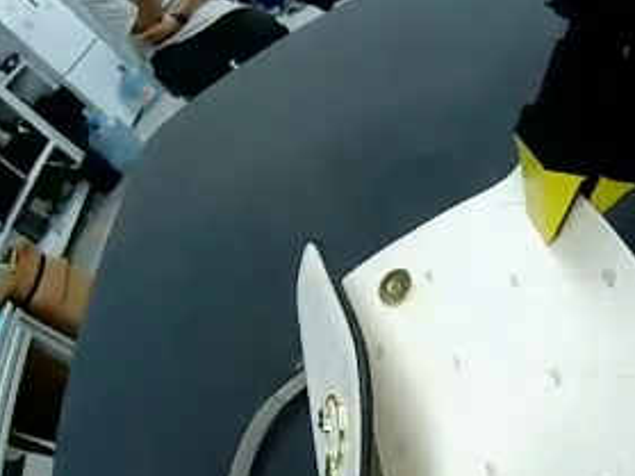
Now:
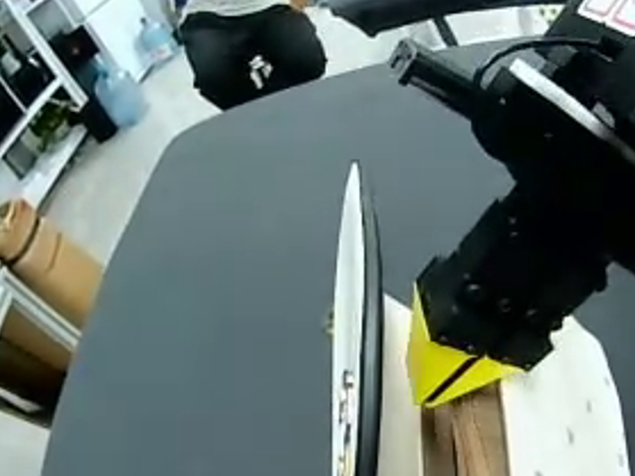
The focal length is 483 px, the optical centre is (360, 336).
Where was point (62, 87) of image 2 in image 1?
[57, 148]
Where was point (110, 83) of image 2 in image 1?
[102, 132]
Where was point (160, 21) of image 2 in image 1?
[138, 65]
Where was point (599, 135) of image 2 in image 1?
moved
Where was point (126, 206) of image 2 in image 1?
hidden
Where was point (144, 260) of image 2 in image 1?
[129, 247]
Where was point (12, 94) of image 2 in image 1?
[9, 165]
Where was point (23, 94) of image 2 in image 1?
[21, 162]
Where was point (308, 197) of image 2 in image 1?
[269, 138]
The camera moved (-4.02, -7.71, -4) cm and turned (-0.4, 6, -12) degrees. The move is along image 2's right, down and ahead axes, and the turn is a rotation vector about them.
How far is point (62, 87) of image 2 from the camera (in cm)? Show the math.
Match in image 1: (57, 148)
Lens distortion: too large to triangulate
Depth ≈ 279.0 cm
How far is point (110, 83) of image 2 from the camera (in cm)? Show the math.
Match in image 1: (102, 132)
Lens distortion: too large to triangulate
Depth ≈ 274.8 cm
